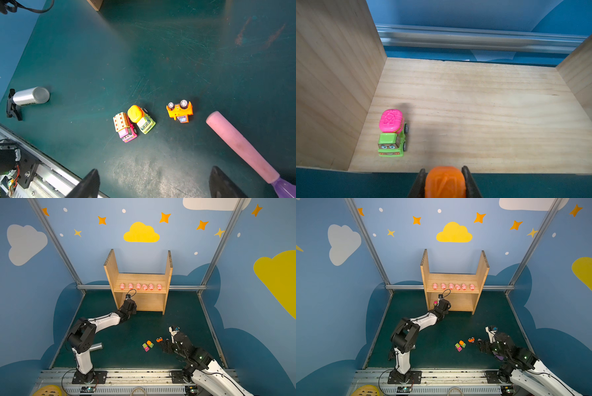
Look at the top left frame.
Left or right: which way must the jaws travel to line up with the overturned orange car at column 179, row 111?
right
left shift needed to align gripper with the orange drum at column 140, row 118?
Yes.
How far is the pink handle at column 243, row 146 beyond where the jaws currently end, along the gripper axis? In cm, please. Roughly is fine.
7
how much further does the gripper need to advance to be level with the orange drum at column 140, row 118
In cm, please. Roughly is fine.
14
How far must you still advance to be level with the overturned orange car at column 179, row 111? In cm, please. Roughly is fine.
13
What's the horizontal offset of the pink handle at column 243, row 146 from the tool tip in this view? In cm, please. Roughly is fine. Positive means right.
13
